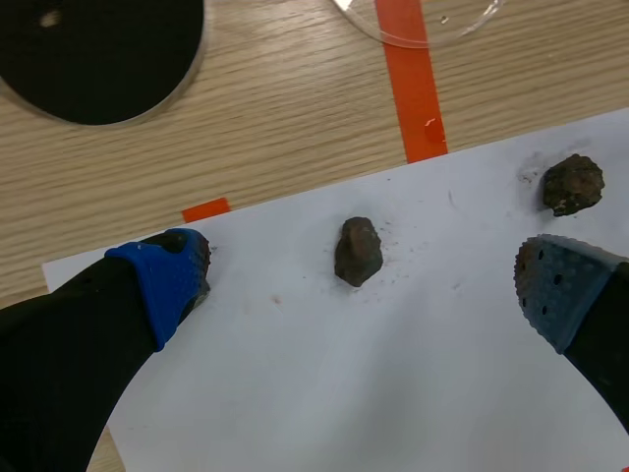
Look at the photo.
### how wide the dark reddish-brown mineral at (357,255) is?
20 millimetres

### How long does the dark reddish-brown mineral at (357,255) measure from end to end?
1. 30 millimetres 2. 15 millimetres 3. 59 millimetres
1.

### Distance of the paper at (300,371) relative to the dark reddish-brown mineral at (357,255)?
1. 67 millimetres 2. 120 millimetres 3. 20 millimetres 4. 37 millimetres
1.

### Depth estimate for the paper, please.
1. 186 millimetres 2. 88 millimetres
1.

